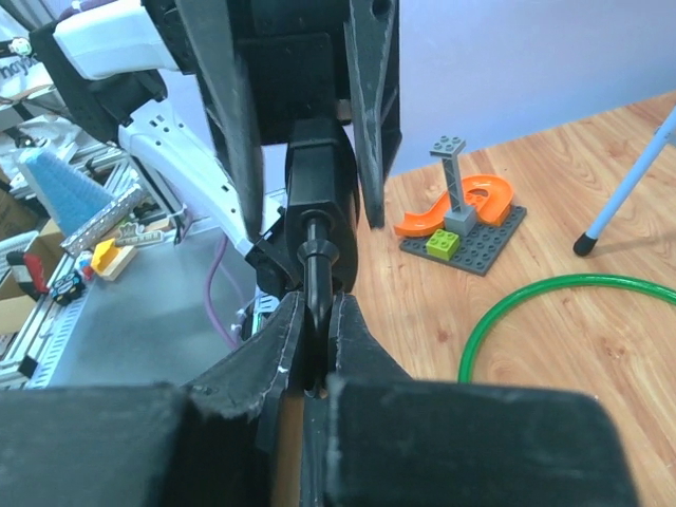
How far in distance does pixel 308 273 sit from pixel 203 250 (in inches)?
27.39

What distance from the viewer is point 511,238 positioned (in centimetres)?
59.9

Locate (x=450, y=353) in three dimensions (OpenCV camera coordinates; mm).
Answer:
(125, 111, 508)

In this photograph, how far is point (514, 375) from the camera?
0.467m

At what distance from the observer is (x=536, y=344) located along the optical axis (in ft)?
1.587

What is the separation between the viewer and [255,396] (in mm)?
69

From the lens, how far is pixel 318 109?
8.09 inches

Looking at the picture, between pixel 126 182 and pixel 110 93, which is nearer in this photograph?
pixel 110 93

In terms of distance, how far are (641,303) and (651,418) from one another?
0.130 m

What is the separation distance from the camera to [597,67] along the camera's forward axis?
730 millimetres

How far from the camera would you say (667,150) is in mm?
625

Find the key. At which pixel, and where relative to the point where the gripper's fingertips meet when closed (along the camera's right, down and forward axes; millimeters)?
(315, 265), offset (1, -13, -8)

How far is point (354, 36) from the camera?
0.164 metres

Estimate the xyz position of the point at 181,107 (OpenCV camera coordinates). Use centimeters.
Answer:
(-25.5, -23.7, 72.7)

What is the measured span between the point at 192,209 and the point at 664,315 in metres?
0.752

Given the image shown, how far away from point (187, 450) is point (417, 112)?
778mm

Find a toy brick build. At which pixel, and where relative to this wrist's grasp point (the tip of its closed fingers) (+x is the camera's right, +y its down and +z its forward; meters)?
[461, 217], offset (0.170, -0.065, 0.450)

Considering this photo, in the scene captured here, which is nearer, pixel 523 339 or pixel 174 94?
pixel 523 339

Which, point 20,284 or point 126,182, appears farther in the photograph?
point 126,182
